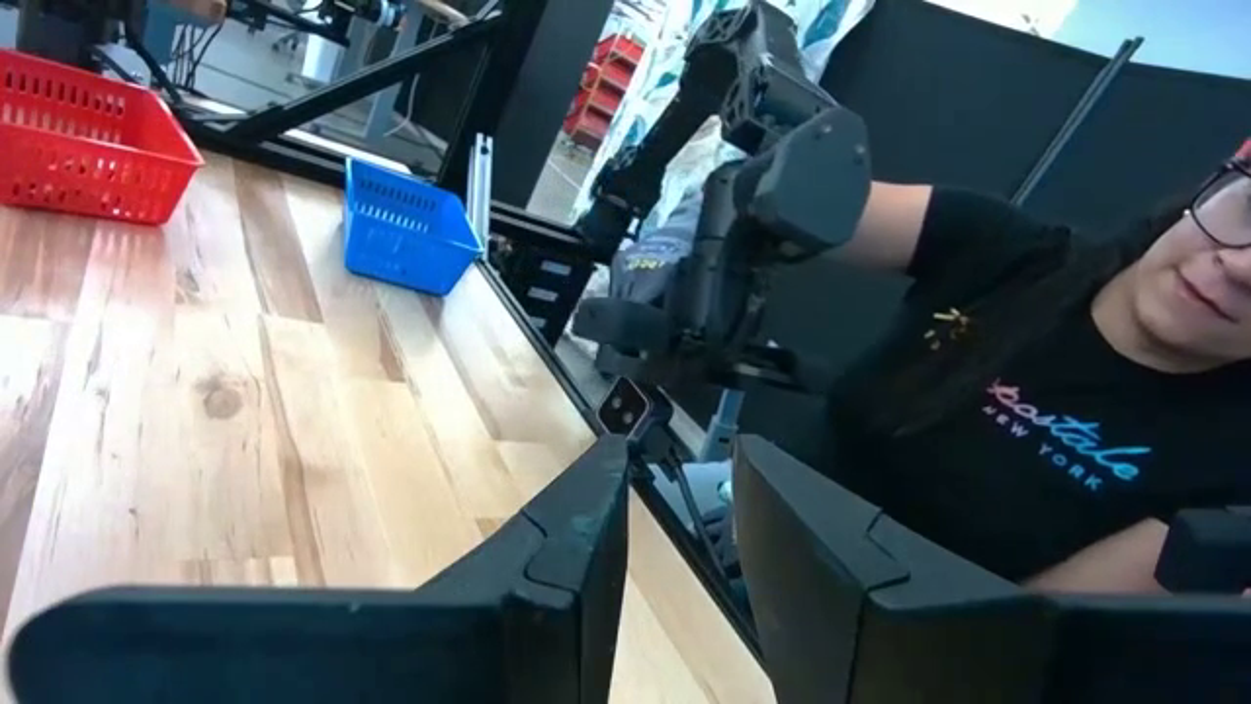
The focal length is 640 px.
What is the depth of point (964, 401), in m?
0.533
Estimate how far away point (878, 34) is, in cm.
198.1
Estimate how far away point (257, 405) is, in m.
0.347
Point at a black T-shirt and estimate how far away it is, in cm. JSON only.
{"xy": [1019, 456], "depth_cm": 50.3}
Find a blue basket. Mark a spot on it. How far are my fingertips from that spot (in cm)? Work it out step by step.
Where the fingertips would meet: at (688, 468), depth ≈ 11.0 cm
Blue basket: at (411, 243), depth ≈ 52.9 cm
Ahead = object depth − fingertip depth = 52.9 − 11.0 = 41.9 cm
Right of the fingertips ≈ -19.3 cm
Down from the fingertips ≈ -11.4 cm
Distance = √(ahead² + right² + down²) = √(41.9² + (-19.3)² + (-11.4)²) = 47.5 cm
